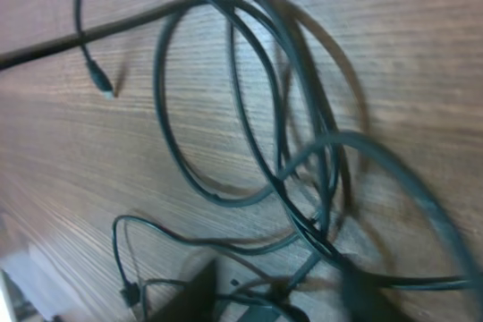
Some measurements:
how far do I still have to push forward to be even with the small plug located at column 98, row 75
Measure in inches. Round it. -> 5 in
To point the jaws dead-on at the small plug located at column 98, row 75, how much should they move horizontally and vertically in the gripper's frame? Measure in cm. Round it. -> 13 cm left, 4 cm up
